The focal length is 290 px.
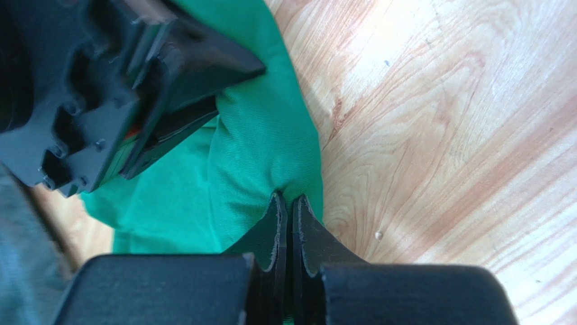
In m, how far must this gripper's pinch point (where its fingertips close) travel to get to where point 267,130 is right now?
0.04

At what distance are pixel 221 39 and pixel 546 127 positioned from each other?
0.15 meters

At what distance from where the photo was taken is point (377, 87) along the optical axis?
0.15 m

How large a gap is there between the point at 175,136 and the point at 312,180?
0.228 feet

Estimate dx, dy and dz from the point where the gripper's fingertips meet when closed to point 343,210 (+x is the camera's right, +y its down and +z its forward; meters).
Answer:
(0.030, 0.007, 0.019)

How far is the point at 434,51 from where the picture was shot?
136 millimetres

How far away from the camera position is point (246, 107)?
15.6 centimetres

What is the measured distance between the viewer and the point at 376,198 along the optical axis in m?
0.16

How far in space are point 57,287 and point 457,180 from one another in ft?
1.25

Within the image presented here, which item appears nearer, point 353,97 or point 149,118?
point 149,118

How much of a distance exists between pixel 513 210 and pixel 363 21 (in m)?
0.12

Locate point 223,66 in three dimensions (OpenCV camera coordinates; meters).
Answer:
(-0.032, -0.045, 0.133)

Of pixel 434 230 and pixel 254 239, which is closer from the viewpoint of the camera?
pixel 254 239

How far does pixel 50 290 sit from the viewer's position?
0.29 m

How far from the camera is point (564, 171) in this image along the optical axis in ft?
0.39

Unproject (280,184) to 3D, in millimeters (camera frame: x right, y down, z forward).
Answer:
(-6, 9, 145)

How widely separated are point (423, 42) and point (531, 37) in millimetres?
41

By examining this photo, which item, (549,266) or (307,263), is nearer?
(307,263)

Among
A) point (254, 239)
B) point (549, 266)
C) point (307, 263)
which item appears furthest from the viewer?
point (549, 266)

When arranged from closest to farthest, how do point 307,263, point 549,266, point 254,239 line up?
1. point 307,263
2. point 254,239
3. point 549,266

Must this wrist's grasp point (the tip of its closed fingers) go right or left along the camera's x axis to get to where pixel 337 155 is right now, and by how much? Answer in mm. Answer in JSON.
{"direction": "right", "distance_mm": 26}

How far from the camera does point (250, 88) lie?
0.16 meters

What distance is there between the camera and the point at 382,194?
0.16 meters

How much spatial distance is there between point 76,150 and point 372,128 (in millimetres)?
129

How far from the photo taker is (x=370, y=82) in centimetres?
15.3

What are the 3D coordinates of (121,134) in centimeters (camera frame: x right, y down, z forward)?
(-5.4, -1.0, 9.3)

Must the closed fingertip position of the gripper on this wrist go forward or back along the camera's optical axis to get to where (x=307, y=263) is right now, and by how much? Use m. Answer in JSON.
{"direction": "back", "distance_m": 0.081}
